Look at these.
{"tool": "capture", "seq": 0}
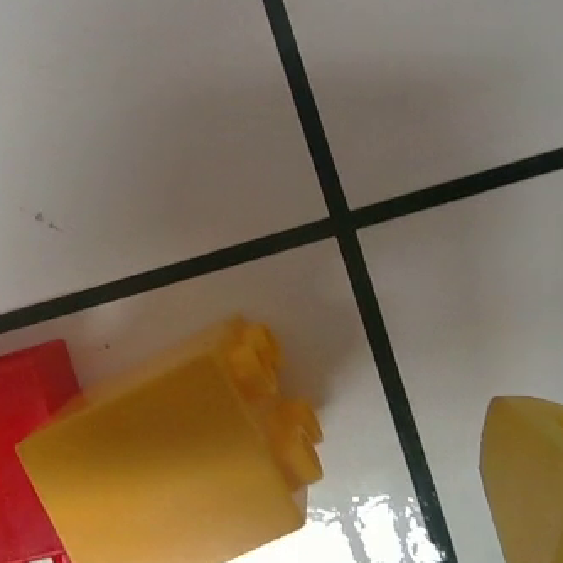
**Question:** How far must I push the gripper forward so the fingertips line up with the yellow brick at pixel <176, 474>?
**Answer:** roughly 0.7 centimeters

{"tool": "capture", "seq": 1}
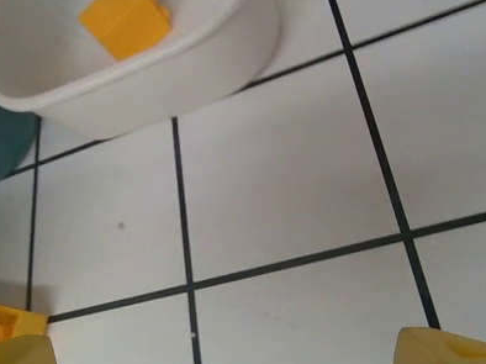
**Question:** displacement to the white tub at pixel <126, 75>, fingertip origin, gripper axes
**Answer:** 4.1 centimeters to the left, then 1.6 centimeters up, then 14.8 centimeters forward

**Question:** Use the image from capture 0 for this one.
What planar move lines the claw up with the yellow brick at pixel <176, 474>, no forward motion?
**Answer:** 0.9 centimeters to the left, then 1.6 centimeters down

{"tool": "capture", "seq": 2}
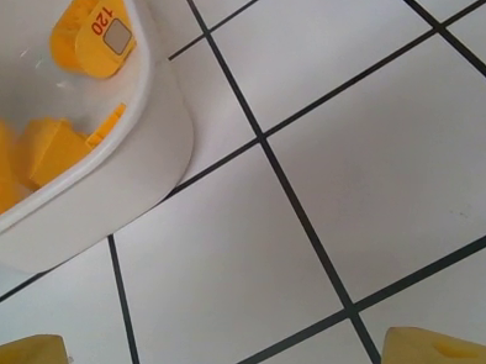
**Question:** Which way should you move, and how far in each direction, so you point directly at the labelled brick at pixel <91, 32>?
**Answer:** 7.9 centimeters to the left, then 1.8 centimeters up

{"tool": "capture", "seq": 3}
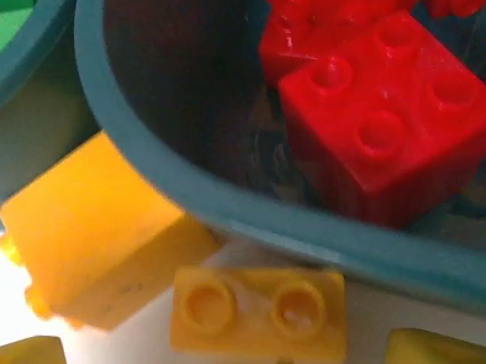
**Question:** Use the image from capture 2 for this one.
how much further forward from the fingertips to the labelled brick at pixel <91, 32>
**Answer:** roughly 24.9 centimeters

